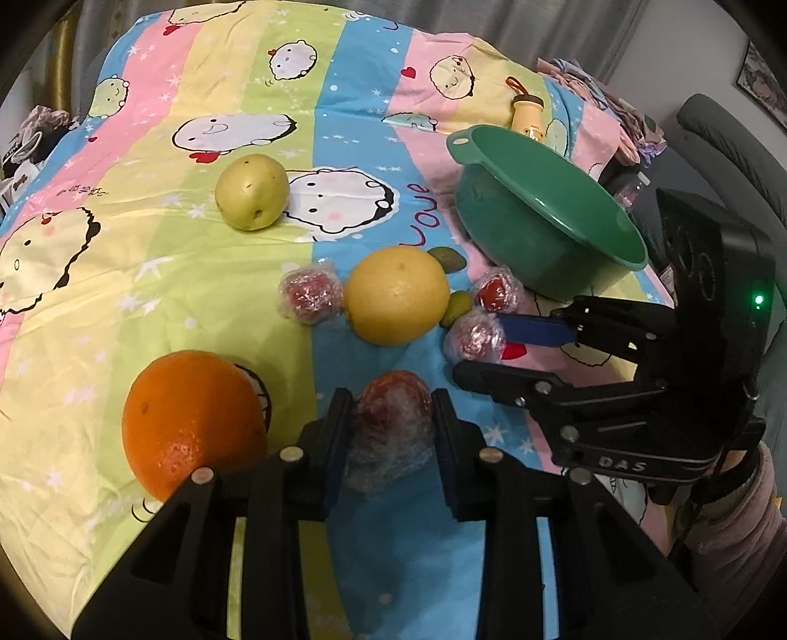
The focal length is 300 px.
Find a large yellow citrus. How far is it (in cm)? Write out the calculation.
Position in the image: (397, 292)
Opposite edges: (348, 318), (443, 271)
Size in the image = sqrt((443 - 348)^2 + (318 - 271)^2) = 106 px
Physical size: about 5.5 cm
Distance = focal length * physical size / size in the image = 300 * 5.5 / 106 = 15.6 cm
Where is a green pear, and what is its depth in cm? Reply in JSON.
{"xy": [252, 189], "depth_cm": 16.5}
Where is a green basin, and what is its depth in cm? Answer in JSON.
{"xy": [534, 212], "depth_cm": 17.4}
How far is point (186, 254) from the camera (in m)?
0.160
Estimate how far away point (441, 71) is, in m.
0.383
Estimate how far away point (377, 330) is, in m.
0.147
